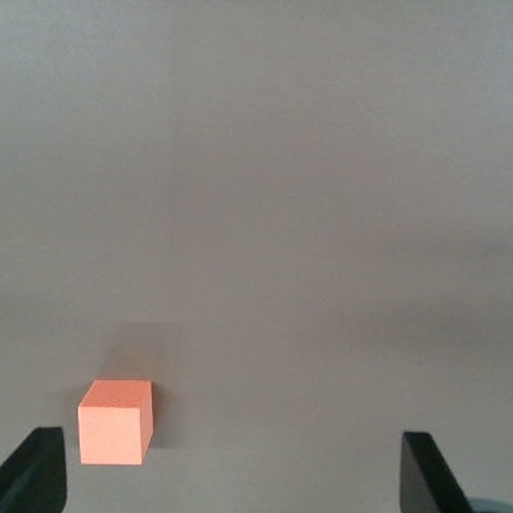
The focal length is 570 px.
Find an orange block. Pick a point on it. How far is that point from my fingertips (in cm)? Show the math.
Where the fingertips would meet: at (238, 442), depth ≈ 16.4 cm
Orange block: at (117, 423), depth ≈ 55.3 cm
Ahead = object depth - fingertip depth = 55.3 - 16.4 = 38.9 cm
Right of the fingertips ≈ -14.4 cm
Down from the fingertips ≈ 12.4 cm
Distance = √(ahead² + right² + down²) = √(38.9² + (-14.4)² + 12.4²) = 43.3 cm
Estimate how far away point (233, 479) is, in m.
0.633
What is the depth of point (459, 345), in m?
0.604
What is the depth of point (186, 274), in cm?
58.0
